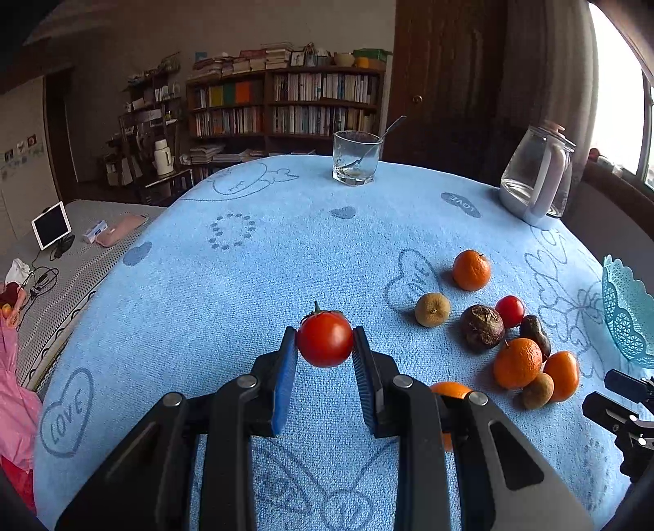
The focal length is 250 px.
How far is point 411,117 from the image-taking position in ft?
4.989

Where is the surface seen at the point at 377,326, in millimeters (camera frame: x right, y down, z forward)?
(39, 41, 176)

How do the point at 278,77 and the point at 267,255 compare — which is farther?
the point at 278,77

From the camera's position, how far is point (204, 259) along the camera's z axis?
20.8cm

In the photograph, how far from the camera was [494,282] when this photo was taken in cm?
21.9

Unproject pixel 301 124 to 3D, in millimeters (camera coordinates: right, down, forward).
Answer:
(-164, -1062, 1624)

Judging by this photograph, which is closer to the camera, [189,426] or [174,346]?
[189,426]

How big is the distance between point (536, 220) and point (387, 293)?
1.215 feet

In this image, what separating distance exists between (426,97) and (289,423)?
198.7cm

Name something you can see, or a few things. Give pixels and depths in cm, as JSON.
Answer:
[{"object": "blue tablecloth", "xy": [245, 286], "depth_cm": 19.2}, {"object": "red tomato", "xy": [325, 339], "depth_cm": 10.7}]

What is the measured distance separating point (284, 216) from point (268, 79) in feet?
5.788

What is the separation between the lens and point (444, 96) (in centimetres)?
133.9

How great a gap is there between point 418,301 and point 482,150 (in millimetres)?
1936

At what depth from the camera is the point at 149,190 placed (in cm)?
134.1

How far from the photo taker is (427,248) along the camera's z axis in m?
0.250

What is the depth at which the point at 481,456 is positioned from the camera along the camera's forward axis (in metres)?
0.042

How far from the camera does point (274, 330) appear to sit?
6.50 inches

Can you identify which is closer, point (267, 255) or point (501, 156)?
point (267, 255)
